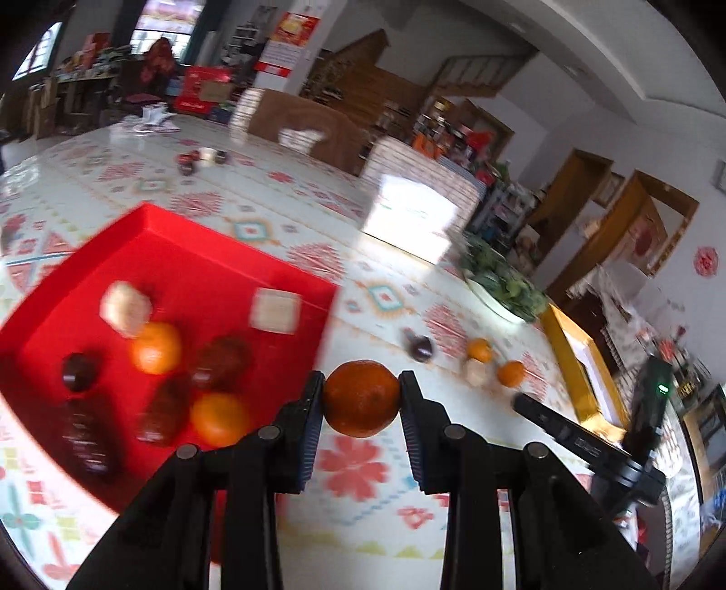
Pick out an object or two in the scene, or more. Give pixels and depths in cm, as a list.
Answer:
- red tray (190, 254): 23.7 cm

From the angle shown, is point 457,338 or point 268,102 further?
point 268,102

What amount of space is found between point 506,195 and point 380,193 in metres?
3.822

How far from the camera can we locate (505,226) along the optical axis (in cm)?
355.9

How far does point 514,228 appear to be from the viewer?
347.9cm

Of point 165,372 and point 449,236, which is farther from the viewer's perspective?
point 449,236

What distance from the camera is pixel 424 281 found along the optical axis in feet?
1.361

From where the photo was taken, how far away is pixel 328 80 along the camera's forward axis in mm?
2774

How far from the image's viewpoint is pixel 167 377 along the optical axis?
15.2 cm

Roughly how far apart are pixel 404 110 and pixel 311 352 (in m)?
3.900

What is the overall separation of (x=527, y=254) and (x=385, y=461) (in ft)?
11.974

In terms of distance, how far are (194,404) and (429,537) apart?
0.616ft

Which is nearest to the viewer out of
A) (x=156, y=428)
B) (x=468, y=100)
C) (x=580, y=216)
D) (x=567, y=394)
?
(x=156, y=428)

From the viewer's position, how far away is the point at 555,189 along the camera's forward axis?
9.496 feet

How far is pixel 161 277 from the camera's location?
20.3 cm

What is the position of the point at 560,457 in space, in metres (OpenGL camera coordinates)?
(0.268, -0.205, -0.266)

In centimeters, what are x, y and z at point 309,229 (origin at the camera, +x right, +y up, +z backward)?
(-7.3, 10.6, -37.3)

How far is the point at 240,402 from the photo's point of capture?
14.8 centimetres
